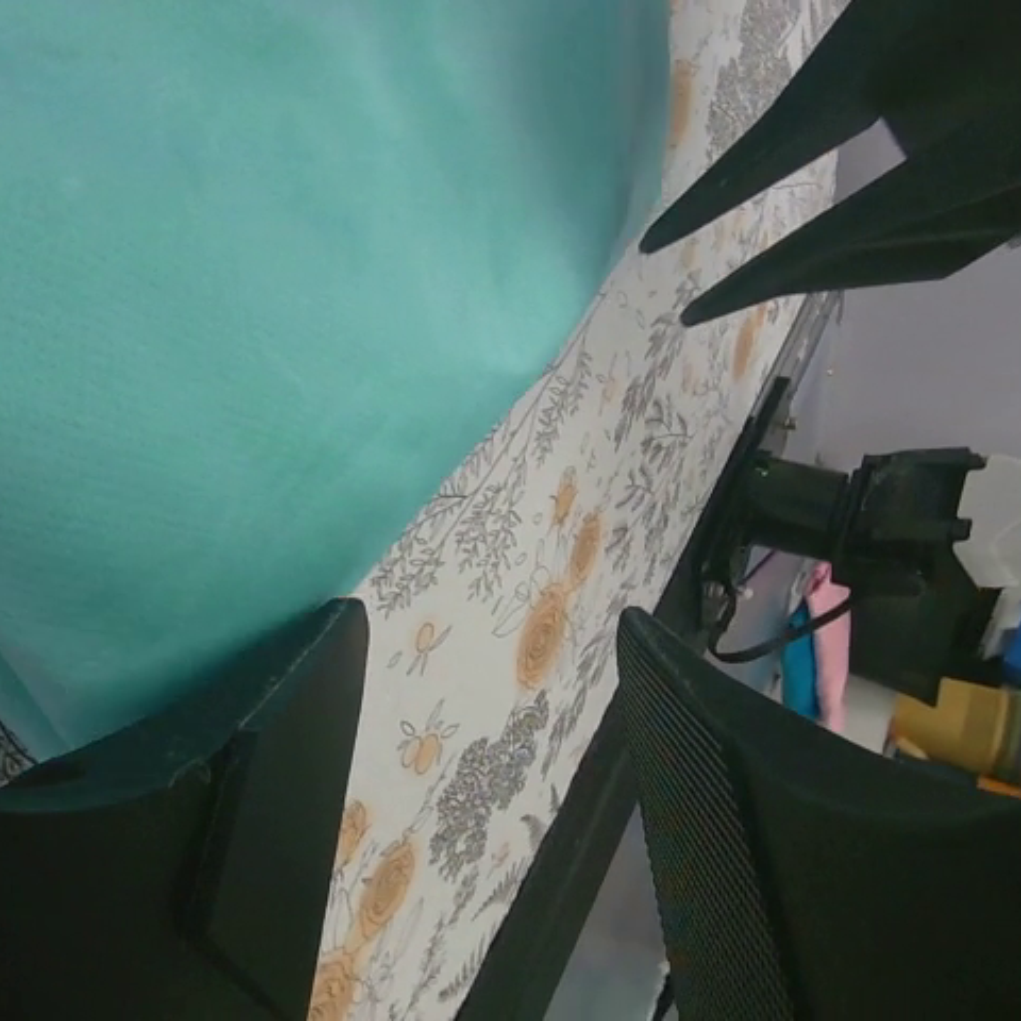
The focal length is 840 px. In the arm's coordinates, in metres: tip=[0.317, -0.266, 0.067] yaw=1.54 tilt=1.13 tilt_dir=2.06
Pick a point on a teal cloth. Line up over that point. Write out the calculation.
Teal cloth: pixel (194, 275)
Spot straight below the gripper: (350, 580)
Gap right in the picture ~ -0.025 m
Gap up in the picture ~ 0.060 m
Picture right, in the arm's axes = (cos(yaw), sin(yaw)) = (cos(1.54), sin(1.54)) = (0.031, 1.000)
Picture up, in the arm's axes = (-sin(yaw), cos(yaw)) = (-1.000, 0.031)
Move = gap right * picture right + gap up * picture up = -0.025 * (0.031, 1.000) + 0.060 * (-1.000, 0.031) = (-0.061, -0.023) m
Goal = tip + move = (0.317, -0.266) + (-0.061, -0.023) = (0.256, -0.289) m
Length of the move = sqrt((-0.061)**2 + (-0.023)**2) = 0.065 m
Lined up before the move (within 0.02 m)? 0.065 >= 0.02, so no
